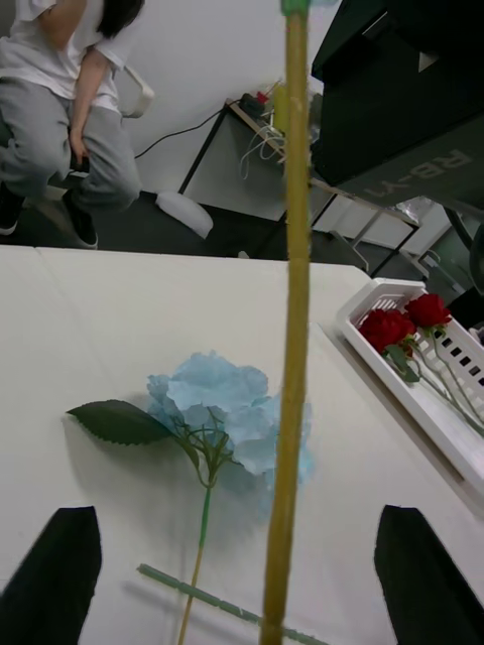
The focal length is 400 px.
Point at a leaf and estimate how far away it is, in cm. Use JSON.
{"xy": [113, 421], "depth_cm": 31.0}
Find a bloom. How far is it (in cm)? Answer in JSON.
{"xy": [428, 309], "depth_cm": 82.3}
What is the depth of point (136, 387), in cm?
38.7
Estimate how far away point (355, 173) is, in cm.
11.5
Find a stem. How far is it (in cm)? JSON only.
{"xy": [209, 491], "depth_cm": 33.8}
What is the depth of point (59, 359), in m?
0.361
